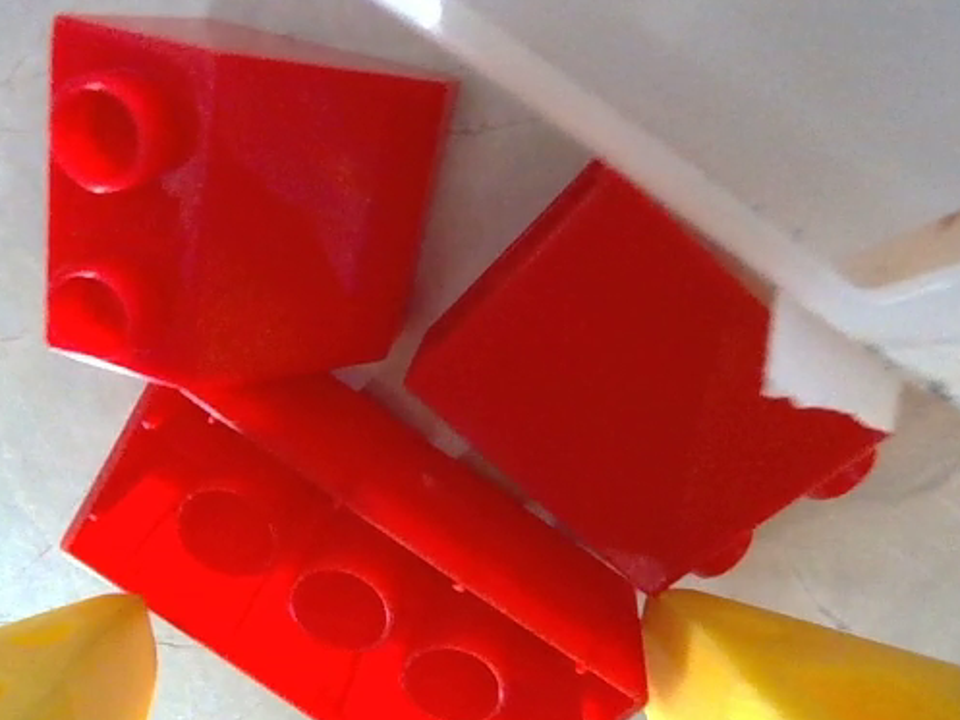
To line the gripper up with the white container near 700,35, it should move 1.1 in right and 2.6 in up.
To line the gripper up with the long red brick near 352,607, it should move 0.2 in left and 0.3 in up.
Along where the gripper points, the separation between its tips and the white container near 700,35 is 0.4 in.
